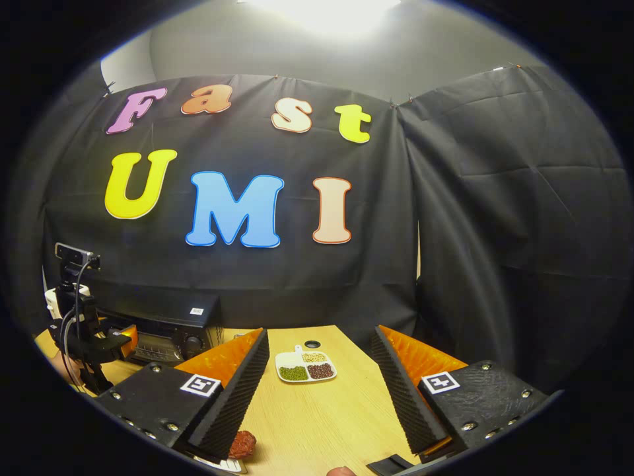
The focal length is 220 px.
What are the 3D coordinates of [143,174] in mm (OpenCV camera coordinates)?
(-673, -284, 584)

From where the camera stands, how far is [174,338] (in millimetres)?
320

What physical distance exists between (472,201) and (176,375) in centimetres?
92.4

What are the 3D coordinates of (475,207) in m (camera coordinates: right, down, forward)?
(0.609, -0.136, 0.642)

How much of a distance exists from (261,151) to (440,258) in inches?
33.83

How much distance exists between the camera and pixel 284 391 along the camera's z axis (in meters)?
0.35

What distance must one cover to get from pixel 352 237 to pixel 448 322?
57.8cm

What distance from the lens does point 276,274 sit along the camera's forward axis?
74.4 cm

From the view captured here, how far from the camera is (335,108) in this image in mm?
888

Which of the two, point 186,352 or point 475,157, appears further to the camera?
point 475,157

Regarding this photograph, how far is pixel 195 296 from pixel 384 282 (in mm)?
721

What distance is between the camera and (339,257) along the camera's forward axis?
82.0cm

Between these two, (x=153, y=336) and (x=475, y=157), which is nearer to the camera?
(x=153, y=336)

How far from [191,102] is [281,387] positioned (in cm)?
122.6

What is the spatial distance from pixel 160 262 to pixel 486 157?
132.1 centimetres

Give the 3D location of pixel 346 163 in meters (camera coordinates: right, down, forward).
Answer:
(0.127, -0.366, 0.864)

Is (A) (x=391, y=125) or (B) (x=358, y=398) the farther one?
(A) (x=391, y=125)

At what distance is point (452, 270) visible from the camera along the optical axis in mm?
698

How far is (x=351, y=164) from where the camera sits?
0.87 metres

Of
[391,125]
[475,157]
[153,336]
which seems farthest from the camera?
[391,125]

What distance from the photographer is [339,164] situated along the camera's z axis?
0.85m

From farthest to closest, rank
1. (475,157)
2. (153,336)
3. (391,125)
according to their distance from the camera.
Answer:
(391,125) → (475,157) → (153,336)

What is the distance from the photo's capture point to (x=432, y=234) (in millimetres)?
796
